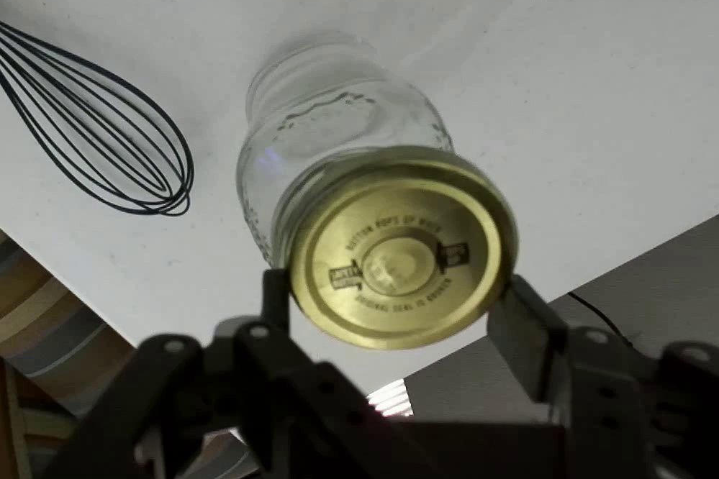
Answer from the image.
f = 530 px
[request] For a two-finger grasp, how wide is the gold lid in inches?
[reply] 2.5
[request] distance camera the gold lid
[inches]
[reply] 5.9
